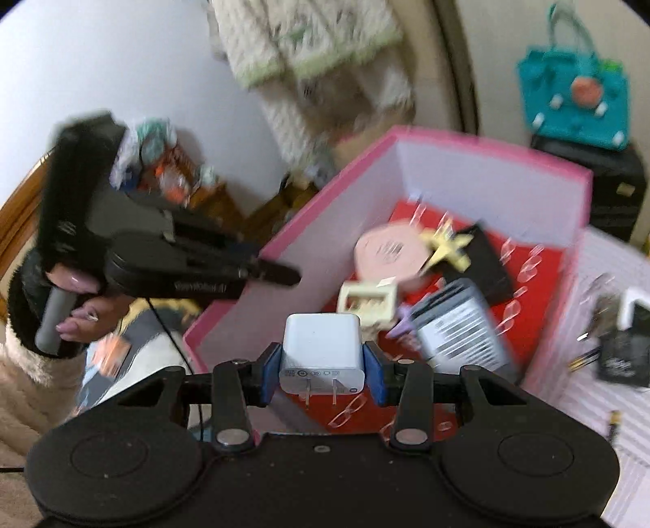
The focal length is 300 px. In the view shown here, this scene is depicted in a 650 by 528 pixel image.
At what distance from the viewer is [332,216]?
0.903 ft

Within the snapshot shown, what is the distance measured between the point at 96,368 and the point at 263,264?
0.916 meters

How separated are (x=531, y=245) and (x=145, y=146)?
1.301 meters

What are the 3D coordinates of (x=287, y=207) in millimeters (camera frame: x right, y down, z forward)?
(-190, -421, 1687)

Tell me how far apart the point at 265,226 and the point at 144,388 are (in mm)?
1580

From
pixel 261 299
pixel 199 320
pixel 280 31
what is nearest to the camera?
pixel 199 320

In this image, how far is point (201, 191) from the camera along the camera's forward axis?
1.048m

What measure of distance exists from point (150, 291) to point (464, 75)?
1103mm

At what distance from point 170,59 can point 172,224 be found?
133.4 cm

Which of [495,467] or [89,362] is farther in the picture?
[89,362]

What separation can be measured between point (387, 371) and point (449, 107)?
1223 millimetres

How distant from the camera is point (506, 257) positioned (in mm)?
255

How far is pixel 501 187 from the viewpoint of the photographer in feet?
0.793

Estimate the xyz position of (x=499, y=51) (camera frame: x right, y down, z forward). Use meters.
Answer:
(0.518, -0.667, 0.567)

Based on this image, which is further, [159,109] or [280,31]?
[159,109]

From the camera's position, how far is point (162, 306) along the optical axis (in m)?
0.940

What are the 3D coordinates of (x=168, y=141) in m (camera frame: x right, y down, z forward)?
(-0.645, -0.593, 1.072)

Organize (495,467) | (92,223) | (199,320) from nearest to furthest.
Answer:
(495,467)
(92,223)
(199,320)

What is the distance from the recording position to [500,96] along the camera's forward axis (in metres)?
0.687

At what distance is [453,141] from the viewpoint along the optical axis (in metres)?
0.246

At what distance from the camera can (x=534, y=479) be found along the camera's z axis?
0.119 ft

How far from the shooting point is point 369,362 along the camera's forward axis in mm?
118

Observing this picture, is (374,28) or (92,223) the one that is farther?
(374,28)
